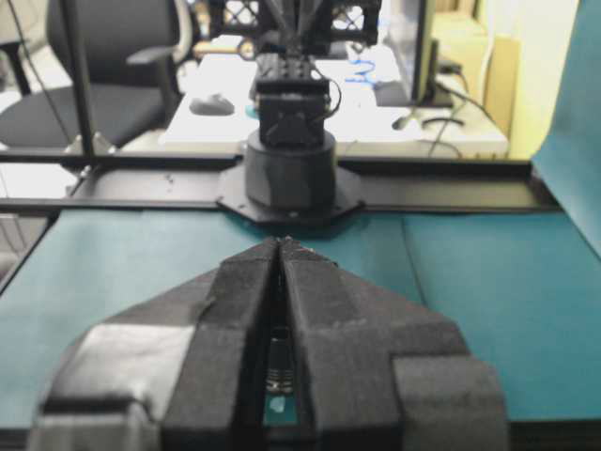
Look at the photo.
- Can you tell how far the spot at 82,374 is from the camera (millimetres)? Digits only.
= 80
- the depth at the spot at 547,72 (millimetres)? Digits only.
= 1632
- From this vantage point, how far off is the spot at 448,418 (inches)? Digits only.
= 3.0
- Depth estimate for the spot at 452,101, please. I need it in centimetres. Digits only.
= 129.9
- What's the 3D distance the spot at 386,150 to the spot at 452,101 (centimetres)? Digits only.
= 27.0
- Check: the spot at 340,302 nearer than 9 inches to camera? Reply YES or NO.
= YES.
